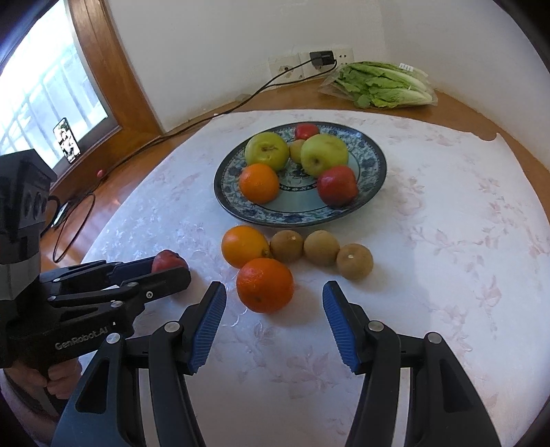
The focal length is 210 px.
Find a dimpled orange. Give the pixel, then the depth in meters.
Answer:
(265, 284), 0.119 meters

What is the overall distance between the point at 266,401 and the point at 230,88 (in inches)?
24.10

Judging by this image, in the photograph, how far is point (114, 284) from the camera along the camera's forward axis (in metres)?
0.132

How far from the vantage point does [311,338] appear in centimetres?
12.0

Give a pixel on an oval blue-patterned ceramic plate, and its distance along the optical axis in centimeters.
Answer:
[375, 165], 18.3 centimeters

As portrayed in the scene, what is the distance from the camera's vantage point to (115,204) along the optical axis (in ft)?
0.975

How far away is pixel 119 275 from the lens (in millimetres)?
135

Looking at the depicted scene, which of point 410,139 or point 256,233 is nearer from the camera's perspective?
point 256,233

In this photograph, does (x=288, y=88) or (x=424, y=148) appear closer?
(x=424, y=148)

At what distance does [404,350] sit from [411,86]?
41.3cm

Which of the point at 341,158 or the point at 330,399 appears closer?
the point at 330,399

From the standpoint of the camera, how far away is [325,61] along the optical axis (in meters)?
0.395

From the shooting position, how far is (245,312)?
0.459 ft

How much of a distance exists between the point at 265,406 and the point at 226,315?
70mm

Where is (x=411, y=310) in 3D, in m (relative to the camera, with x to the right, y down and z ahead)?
(0.090, 0.052, 0.113)

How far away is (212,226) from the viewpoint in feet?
0.646

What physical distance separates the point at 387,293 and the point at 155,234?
0.756 ft

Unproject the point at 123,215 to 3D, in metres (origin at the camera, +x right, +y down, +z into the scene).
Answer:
(-0.228, -0.026, 0.256)

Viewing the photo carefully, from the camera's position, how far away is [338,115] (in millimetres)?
299
